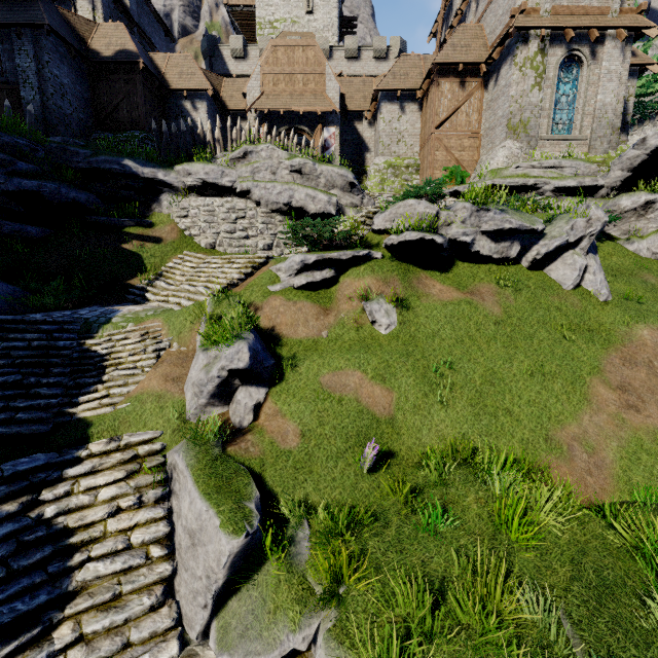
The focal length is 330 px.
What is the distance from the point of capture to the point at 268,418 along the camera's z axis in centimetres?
782

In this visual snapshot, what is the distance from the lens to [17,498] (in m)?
5.91

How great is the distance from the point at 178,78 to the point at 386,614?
29.9 metres

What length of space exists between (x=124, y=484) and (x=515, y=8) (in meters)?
25.5

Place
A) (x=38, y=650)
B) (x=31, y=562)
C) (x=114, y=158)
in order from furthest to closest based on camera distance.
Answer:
(x=114, y=158) > (x=31, y=562) > (x=38, y=650)

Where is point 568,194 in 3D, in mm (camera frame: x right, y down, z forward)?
(11682, -6557, 16078)

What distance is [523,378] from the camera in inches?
332

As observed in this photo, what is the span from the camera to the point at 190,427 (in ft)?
23.0

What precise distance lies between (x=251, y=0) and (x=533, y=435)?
56115 mm

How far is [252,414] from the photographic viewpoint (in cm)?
779

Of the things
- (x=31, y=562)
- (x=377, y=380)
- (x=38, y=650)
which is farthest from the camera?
(x=377, y=380)

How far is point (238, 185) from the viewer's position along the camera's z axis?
1588cm

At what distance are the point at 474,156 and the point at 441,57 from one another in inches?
231

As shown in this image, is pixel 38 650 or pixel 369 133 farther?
pixel 369 133

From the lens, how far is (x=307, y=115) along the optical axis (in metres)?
23.1

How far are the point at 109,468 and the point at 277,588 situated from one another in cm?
420

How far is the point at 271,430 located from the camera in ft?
24.6

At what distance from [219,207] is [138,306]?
6.77 metres

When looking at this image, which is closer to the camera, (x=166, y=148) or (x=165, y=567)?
(x=165, y=567)

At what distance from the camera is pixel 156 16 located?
2738 cm

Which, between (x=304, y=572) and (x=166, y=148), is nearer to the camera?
(x=304, y=572)

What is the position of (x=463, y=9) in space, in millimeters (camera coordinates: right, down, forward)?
(9067, -21574, 22234)

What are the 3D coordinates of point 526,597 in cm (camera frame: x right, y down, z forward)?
(269, 365, 447)
